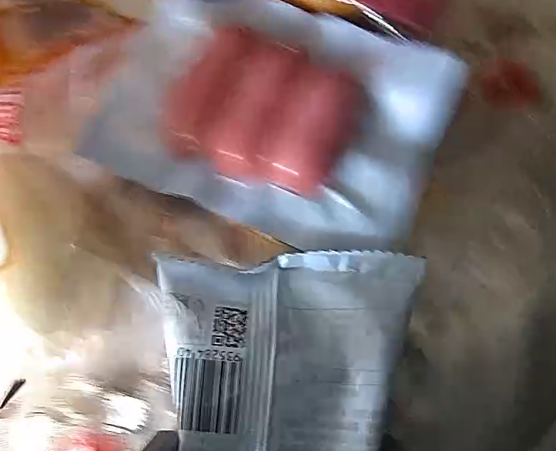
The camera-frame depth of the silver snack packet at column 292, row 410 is 118 mm.
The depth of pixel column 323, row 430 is 116 mm.
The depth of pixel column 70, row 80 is 181 mm.
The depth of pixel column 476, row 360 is 149 mm.
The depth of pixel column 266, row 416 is 118 mm.
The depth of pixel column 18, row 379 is 156 mm.
